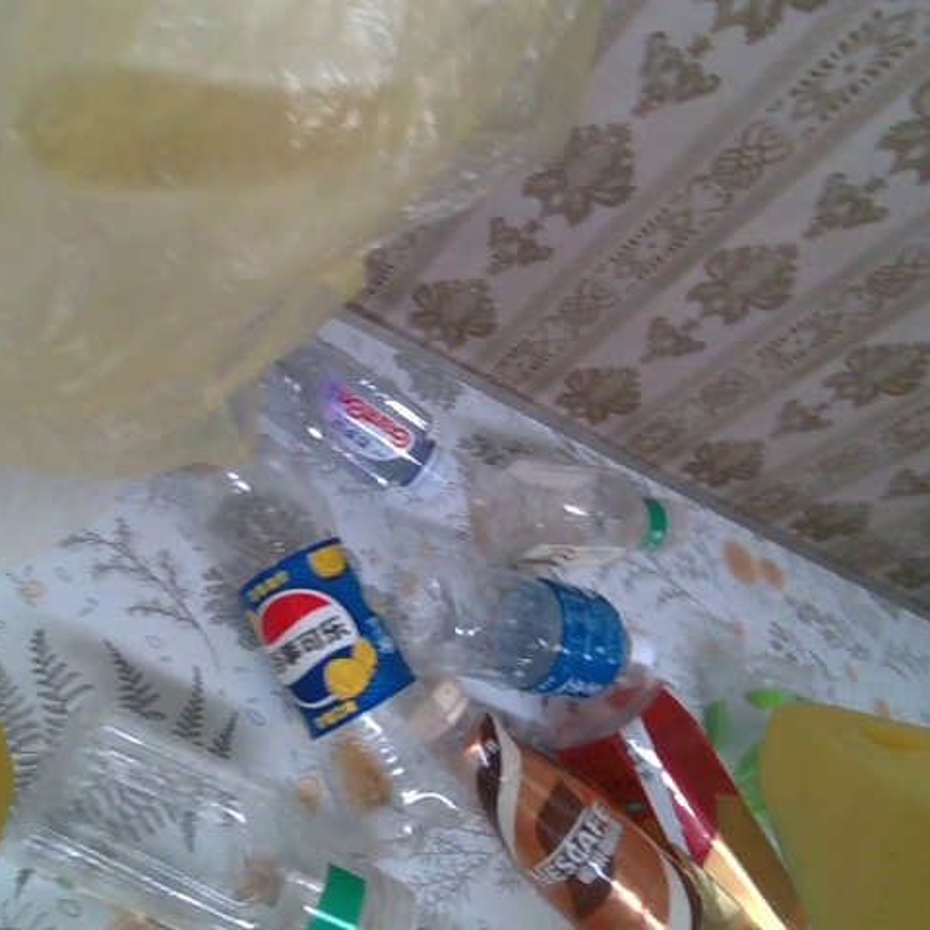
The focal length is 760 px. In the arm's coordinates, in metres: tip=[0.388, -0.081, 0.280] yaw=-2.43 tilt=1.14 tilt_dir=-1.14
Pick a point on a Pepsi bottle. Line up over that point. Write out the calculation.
Pepsi bottle: pixel (324, 650)
Spot straight below the gripper: (25, 904)
Offset right in the picture: about 0.091 m
Offset up in the picture: about 0.097 m
Picture right, in the arm's axes = (cos(yaw), sin(yaw)) = (cos(-2.43), sin(-2.43)) = (-0.757, -0.653)
Picture up, in the arm's axes = (-sin(yaw), cos(yaw)) = (0.653, -0.757)
Move = offset right * picture right + offset up * picture up = 0.091 * (-0.757, -0.653) + 0.097 * (0.653, -0.757) = (-0.006, -0.133) m
Target = tip + move = (0.388, -0.081) + (-0.006, -0.133) = (0.382, -0.214) m
Length of the move = sqrt((-0.006)^2 + (-0.133)^2) = 0.133 m
Lined up before the move (within 0.02 m)? 0.133 >= 0.02, so no
